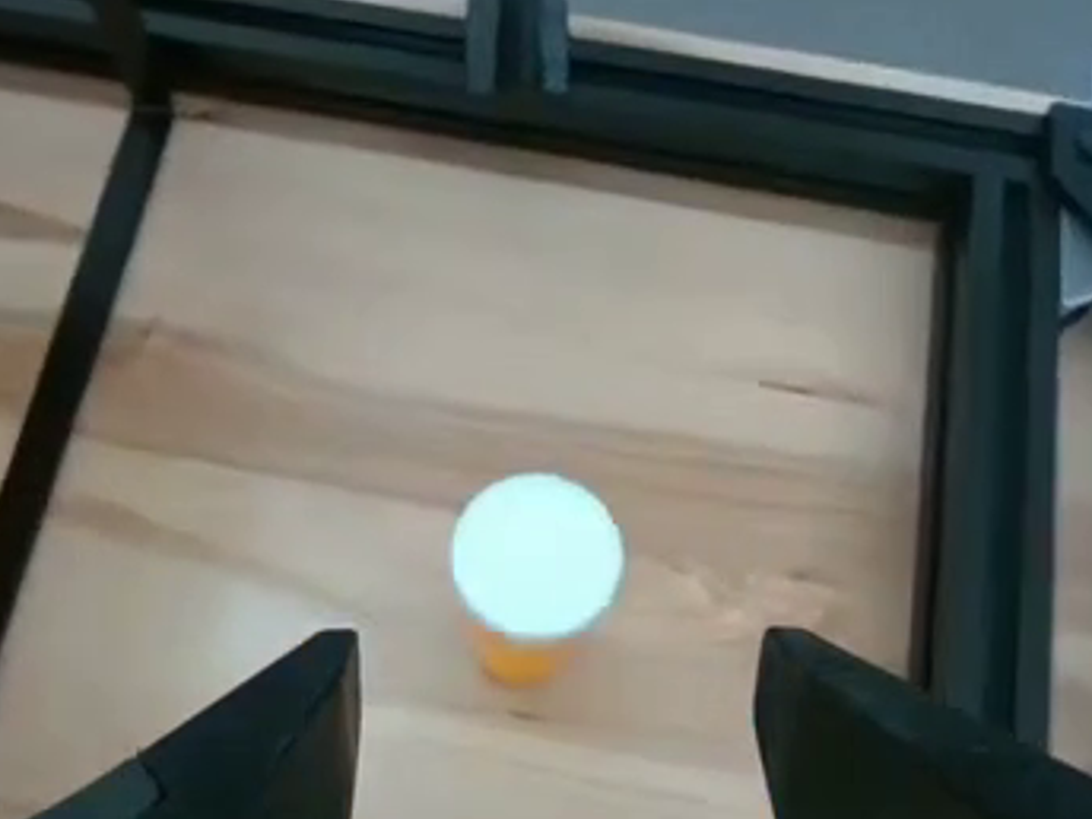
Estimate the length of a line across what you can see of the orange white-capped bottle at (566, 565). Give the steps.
Actual size ~ 2.6 cm
Opposite edges: (463, 600), (623, 547)
Apparent size = sqrt((623 - 463)**2 + (600 - 547)**2) = 169 px
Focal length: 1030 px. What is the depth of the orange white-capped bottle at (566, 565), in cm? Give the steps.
Distance from the camera = focal length * actual size / apparent size = 1030 * 2.6 / 169 = 15.8 cm
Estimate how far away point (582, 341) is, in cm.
23.7
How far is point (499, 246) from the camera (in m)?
0.245
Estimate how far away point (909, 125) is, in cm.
23.6
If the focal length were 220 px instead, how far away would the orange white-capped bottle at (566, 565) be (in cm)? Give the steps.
Distance from the camera = focal length * actual size / apparent size = 220 * 2.6 / 169 = 3.4 cm
